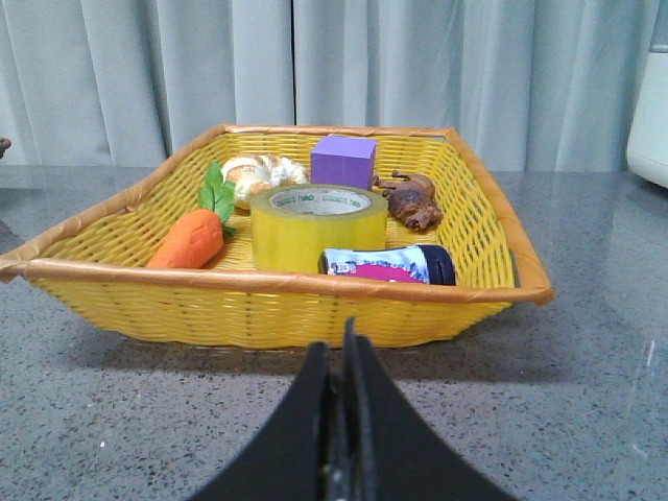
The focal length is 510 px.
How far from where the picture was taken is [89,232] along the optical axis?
0.34 m

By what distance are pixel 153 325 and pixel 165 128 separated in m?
0.56

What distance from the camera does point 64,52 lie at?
736mm

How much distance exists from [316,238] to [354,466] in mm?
278

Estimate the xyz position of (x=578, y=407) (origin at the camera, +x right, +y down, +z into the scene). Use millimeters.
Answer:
(126, 86, 263)

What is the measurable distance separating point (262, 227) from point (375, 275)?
0.12 m

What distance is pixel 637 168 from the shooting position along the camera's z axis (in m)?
0.65

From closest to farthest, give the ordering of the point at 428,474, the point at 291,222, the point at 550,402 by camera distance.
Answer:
the point at 428,474 → the point at 550,402 → the point at 291,222

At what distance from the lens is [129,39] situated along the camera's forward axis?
71.7 cm

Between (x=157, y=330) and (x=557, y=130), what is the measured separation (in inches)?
24.84

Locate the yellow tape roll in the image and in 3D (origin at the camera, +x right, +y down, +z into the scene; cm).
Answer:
(317,224), at (-0.9, -0.9, 36.1)

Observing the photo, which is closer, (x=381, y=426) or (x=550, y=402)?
(x=381, y=426)

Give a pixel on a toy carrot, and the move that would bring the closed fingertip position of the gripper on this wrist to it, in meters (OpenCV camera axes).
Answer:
(189, 239), offset (-0.109, -0.031, 0.271)

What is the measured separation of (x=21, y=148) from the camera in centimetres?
79.3

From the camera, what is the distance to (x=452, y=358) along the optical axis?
30.3cm

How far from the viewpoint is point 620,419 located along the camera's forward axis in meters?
0.25

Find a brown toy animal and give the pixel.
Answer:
(412, 198)

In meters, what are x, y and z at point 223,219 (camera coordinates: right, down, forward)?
(-0.093, -0.016, 0.447)

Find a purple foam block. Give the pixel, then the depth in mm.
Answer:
[344,160], 504 mm

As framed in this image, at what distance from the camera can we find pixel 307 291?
0.836 feet

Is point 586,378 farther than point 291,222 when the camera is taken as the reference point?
No

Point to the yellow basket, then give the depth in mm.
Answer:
[261, 302], 264 mm
